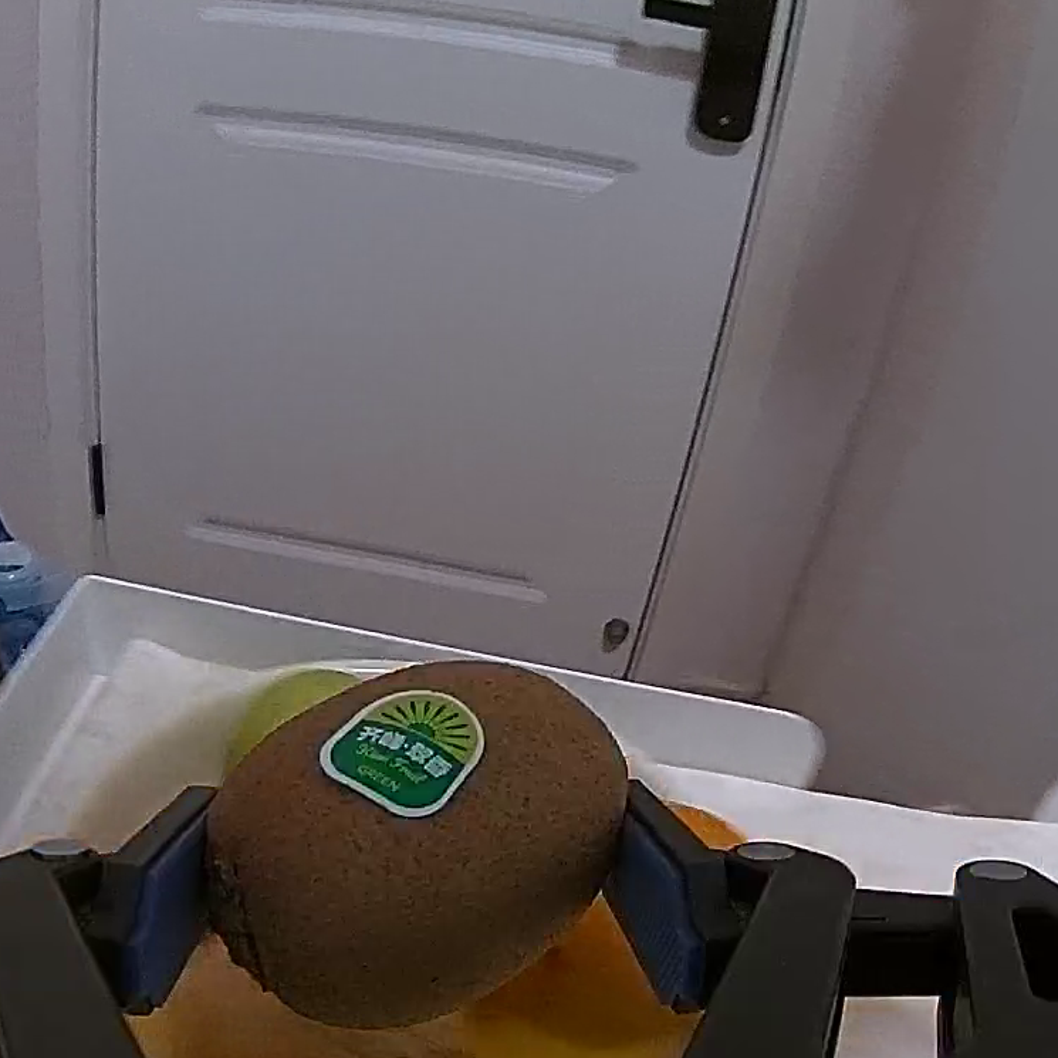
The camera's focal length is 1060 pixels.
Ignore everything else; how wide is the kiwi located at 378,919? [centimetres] 5.6 centimetres
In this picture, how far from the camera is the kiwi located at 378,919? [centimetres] 11.8 centimetres
